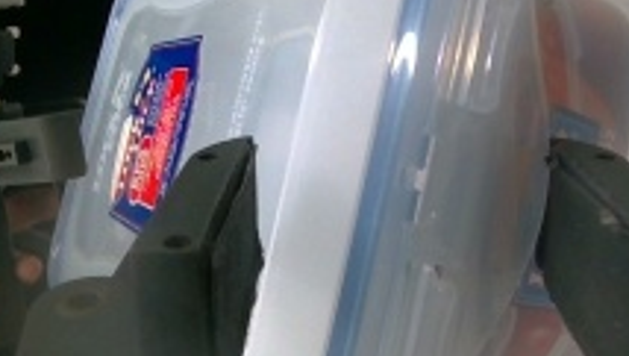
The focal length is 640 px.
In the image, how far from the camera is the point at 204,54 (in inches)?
6.38

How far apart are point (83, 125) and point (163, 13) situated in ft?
0.206

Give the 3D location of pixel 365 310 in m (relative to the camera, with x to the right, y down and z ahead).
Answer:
(0.007, 0.017, 0.082)

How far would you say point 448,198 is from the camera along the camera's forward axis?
0.274 ft

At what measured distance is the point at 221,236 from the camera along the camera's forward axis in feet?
0.242

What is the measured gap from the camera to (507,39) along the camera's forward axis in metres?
0.084

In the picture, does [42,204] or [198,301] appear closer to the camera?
[198,301]

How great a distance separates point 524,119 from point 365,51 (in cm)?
2.4

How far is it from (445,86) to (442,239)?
0.020 meters

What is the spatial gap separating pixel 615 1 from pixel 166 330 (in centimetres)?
9.9

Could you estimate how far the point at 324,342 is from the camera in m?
0.084

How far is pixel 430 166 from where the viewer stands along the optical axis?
82 millimetres

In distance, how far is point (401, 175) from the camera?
0.081m

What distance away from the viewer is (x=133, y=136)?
190mm

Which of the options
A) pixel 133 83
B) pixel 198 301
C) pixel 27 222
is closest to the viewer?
pixel 198 301

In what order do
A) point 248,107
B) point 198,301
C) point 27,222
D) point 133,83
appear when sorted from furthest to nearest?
point 27,222 → point 133,83 → point 248,107 → point 198,301

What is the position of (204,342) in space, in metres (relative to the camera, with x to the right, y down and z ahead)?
(-0.012, 0.018, 0.071)

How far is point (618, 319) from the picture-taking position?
7.3 cm

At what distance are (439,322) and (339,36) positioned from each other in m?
0.044

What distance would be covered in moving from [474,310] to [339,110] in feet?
0.112

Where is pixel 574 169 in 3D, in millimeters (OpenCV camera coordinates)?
(35, -1, 85)

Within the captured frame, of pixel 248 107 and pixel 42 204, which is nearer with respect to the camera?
pixel 248 107

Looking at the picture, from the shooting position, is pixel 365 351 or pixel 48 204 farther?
pixel 48 204
